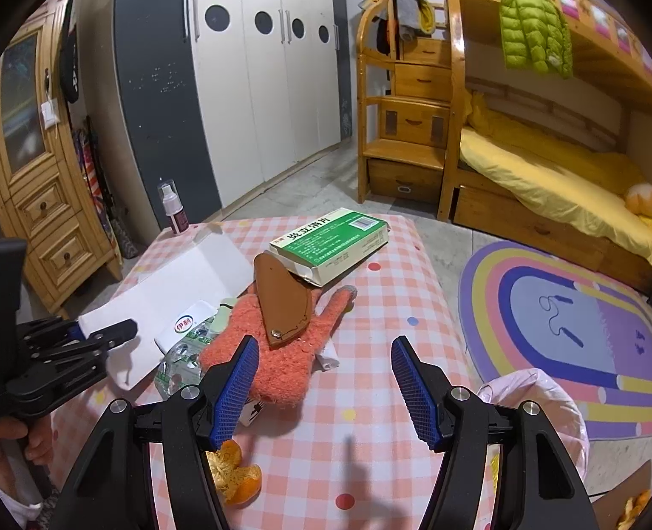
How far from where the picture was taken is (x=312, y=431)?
0.164 m

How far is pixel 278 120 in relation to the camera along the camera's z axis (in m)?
1.470

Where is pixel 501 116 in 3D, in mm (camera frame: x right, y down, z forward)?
(1439, -1241, 1538)

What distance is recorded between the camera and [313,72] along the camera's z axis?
1591mm

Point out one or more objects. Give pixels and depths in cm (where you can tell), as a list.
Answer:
- orange glove [287, 349]: 16.6 cm
- green medicine box [330, 244]: 29.0 cm
- checked tablecloth [385, 336]: 23.0 cm
- brown leather sheath [283, 302]: 20.8 cm
- pink-lined bin [534, 395]

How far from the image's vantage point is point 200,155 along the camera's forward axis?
1058 millimetres

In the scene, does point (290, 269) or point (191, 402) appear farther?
point (290, 269)

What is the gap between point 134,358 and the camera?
179 millimetres

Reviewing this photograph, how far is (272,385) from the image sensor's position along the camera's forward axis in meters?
0.139

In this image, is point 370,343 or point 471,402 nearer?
point 471,402

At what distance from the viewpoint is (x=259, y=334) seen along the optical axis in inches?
6.70

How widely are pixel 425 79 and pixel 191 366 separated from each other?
75.67 inches

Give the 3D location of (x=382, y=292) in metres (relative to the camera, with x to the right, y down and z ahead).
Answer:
(0.060, 0.030, 0.275)

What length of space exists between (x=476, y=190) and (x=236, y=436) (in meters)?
1.234

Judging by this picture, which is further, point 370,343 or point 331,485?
point 370,343

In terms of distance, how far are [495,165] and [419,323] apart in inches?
40.99

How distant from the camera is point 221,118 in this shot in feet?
3.561

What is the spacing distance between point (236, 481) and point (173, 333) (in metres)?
0.133
